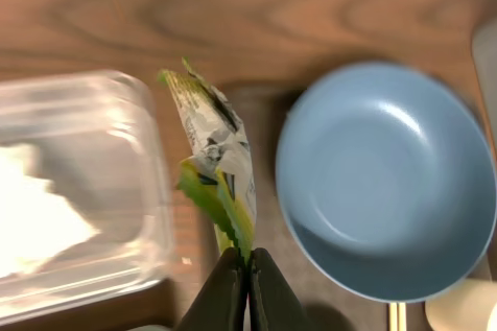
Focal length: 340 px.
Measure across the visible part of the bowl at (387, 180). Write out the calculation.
Physical size ~ 20.1 cm
Opposite edges: (386, 64), (386, 301)
Apparent size = 301 - 64 = 237 px
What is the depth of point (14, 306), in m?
0.268
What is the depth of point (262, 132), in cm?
32.6
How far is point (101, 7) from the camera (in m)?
0.322
